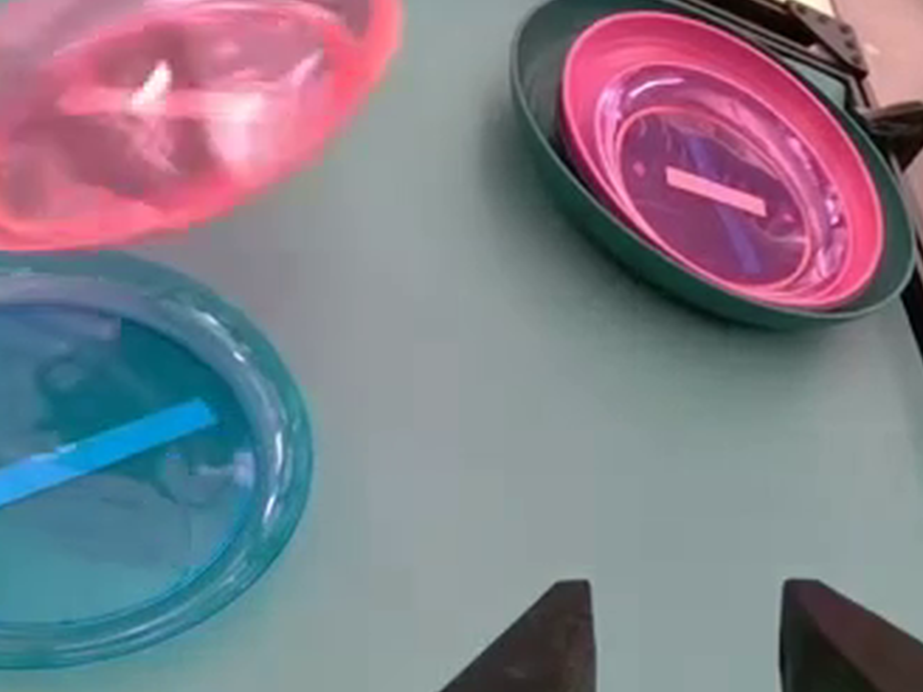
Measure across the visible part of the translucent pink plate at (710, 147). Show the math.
Actual size ≈ 19.8 cm
Edges: (572, 45), (874, 272)
Size in pixels = √((874 - 572)² + (272 - 45)²) = 378 px
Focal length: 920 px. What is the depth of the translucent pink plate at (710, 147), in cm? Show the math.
Depth = focal length · actual size / size in pixels = 920 · 19.8 / 378 = 48.2 cm
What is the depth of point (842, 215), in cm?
51.1
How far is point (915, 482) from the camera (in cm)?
47.4
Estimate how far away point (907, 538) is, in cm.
44.9
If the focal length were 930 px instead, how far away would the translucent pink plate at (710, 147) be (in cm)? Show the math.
Depth = focal length · actual size / size in pixels = 930 · 19.8 / 378 = 48.7 cm
